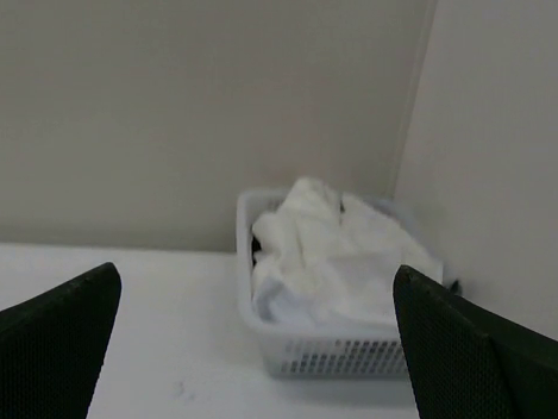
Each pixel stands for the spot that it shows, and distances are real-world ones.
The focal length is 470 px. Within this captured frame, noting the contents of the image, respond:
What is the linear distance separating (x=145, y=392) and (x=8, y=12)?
0.517m

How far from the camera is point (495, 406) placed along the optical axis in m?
0.081

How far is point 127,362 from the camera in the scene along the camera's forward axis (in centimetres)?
53.8

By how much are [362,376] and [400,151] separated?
362 mm

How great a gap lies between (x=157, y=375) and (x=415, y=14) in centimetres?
57.6

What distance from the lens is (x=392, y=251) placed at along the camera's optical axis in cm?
59.5

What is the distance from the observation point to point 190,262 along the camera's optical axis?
29.18 inches

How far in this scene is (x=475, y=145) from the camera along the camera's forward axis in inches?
21.08

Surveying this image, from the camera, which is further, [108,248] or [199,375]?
[108,248]

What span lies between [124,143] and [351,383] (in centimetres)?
47.1

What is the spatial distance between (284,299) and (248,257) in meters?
0.089

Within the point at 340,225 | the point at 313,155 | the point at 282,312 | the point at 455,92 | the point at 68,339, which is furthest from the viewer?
the point at 313,155

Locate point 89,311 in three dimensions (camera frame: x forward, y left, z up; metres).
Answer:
(0.124, 0.051, -0.027)

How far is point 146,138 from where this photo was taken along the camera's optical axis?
0.707m

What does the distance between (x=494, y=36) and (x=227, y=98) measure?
0.358 metres

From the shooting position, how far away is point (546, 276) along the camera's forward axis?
40.7 centimetres

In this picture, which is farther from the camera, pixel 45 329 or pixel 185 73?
pixel 185 73

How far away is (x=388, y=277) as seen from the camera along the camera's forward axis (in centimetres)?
49.0

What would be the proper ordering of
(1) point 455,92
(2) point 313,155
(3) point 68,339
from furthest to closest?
(2) point 313,155 > (1) point 455,92 > (3) point 68,339

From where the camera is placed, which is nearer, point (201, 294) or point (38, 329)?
point (38, 329)

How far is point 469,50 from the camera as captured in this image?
554 millimetres

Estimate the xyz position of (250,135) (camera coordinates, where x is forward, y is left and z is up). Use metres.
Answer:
(0.717, 0.044, 0.114)

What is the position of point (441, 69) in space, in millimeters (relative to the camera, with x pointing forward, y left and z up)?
(625, -217, 186)
